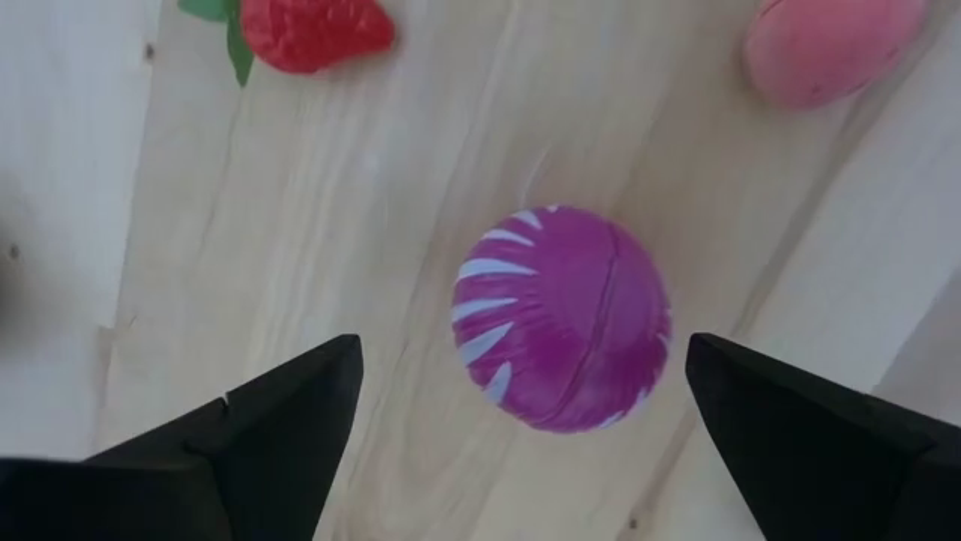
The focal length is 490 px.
If this photo were flipped top-to-bottom, would the magenta striped ball be to the right or left of the red strawberry at pixel x=305, y=35?
[A] right [B] left
A

Suppose the red strawberry at pixel x=305, y=35 was accidentally set down in the magenta striped ball's spot. To return it, should it go left or right in this view?
[A] right [B] left
B

